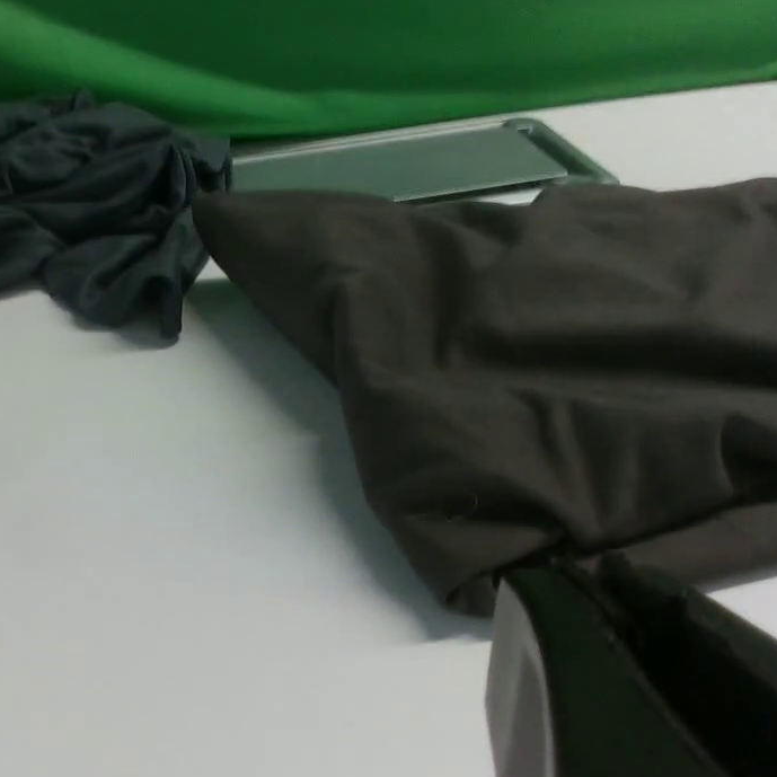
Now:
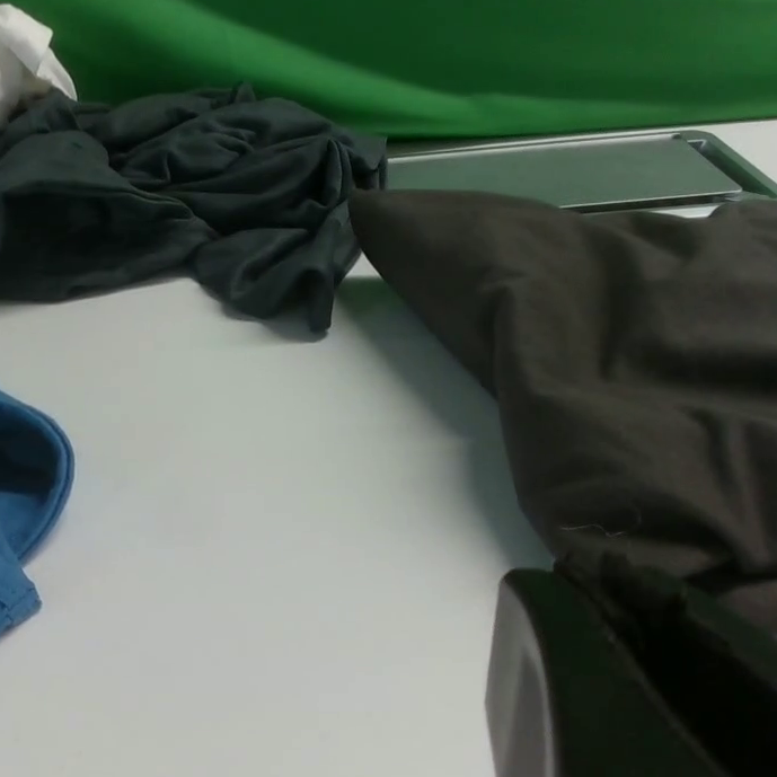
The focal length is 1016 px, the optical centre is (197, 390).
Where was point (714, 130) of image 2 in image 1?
[540, 116]
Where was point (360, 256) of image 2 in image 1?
[208, 260]
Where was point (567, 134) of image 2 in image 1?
[405, 126]
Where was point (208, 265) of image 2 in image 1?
[56, 276]
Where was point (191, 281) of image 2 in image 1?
[41, 293]
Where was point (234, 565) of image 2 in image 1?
[91, 583]
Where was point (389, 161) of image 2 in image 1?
[234, 163]
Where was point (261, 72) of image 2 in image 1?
[100, 77]
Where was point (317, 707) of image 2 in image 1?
[178, 720]
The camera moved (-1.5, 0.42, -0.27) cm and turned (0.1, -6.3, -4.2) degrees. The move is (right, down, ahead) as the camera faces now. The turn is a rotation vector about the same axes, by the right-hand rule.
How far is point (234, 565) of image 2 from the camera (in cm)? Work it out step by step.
In image 1: (91, 583)
Lens distortion: small
Without the rotation = (91, 583) rotated by (-0.1, 6.3, 4.2) degrees = (189, 579)
Shift in x = 189 - 234 = -45 px
Pixels from centre = 189 - 197 = -8 px
Depth = (focal length * move right - pixels from centre * move ahead) / shift = (1016 * (-1.5) - (-8) * (-0.27)) / (-45) = (-1524 - 2.16) / (-45) = -1526.16 / (-45) = 33.9 cm
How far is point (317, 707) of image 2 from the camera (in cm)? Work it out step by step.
In image 1: (178, 720)
Lens distortion: small
Without the rotation = (178, 720) rotated by (-0.1, 6.3, 4.2) degrees = (266, 725)
Shift in x = 266 - 317 = -51 px
Pixels from centre = 266 - 197 = 69 px
Depth = (focal length * move right - pixels from centre * move ahead) / shift = (1016 * (-1.5) - 69 * (-0.27)) / (-51) = (-1524 - (-18.63)) / (-51) = -1505.37 / (-51) = 29.5 cm
